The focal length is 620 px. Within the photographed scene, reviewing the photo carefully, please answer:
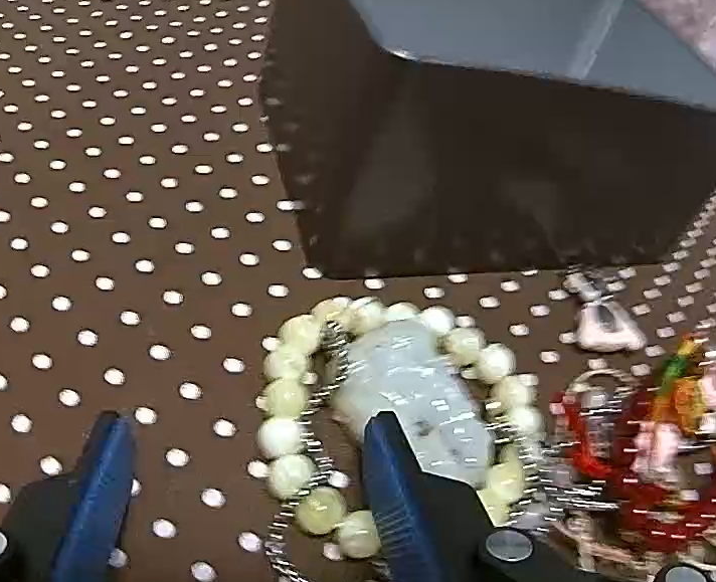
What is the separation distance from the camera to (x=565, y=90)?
13.3cm

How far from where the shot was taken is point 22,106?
0.17m

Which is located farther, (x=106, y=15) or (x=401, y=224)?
(x=106, y=15)

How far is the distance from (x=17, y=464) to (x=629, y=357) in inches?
6.52

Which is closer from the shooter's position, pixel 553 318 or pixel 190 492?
pixel 190 492

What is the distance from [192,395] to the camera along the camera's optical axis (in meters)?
0.13

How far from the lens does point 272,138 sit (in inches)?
7.61

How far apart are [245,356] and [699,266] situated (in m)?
0.18

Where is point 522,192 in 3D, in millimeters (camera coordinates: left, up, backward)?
(-43, 25, -157)

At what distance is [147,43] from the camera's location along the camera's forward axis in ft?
0.69

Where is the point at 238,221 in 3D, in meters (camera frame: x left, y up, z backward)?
(0.032, 0.019, -0.166)

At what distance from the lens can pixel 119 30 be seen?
0.701ft

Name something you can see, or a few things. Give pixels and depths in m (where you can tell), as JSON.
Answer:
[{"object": "table", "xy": [2, 215], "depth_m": 0.145}, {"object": "pale bead bracelet", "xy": [289, 475]}, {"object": "dark box", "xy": [485, 135], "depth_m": 0.138}]

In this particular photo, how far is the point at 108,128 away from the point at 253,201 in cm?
5.3

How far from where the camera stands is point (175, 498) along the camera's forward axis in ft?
0.37

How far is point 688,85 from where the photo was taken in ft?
0.63

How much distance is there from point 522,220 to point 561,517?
79 mm

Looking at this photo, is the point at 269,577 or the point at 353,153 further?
the point at 353,153
